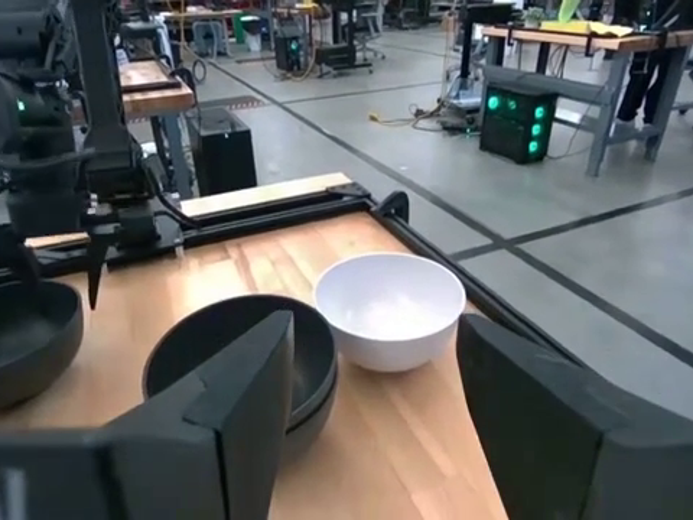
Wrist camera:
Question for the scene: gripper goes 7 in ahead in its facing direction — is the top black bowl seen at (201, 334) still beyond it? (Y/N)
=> Y
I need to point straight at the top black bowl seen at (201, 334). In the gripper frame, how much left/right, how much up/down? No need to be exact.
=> Left 0.13 m / down 0.15 m
